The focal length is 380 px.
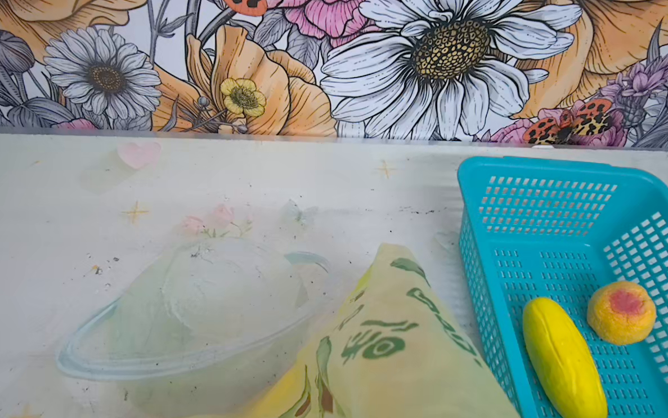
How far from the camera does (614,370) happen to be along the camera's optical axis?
1.297 ft

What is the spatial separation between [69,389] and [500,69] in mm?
619

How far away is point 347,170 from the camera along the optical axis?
54.8cm

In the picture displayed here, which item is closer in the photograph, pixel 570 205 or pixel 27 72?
pixel 570 205

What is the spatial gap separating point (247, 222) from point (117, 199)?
0.157m

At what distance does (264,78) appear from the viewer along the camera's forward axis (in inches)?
21.15

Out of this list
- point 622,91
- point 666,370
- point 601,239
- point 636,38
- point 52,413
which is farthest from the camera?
point 622,91

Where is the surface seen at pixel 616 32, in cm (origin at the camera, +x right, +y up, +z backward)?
(38.8, 22.4, -51.6)

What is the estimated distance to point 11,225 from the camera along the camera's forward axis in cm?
44.6

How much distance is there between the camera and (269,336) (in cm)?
39.2

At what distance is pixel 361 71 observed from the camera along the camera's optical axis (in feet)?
1.763

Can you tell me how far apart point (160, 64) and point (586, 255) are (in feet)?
1.983

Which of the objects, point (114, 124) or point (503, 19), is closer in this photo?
point (503, 19)

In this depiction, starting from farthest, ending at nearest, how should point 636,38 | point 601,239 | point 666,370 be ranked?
1. point 636,38
2. point 601,239
3. point 666,370

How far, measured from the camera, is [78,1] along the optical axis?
0.456 m

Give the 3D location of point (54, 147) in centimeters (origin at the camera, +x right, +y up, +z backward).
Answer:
(-36.0, 7.2, -52.2)

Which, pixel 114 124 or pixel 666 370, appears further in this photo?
pixel 114 124

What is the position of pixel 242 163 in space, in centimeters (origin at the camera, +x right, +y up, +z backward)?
(-12.4, 5.7, -53.8)

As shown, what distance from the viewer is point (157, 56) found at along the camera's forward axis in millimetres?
505

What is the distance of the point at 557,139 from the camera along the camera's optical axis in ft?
2.141

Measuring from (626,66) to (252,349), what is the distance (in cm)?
63.8

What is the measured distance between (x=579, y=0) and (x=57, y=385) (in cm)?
70.0

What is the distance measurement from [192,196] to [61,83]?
0.220 metres
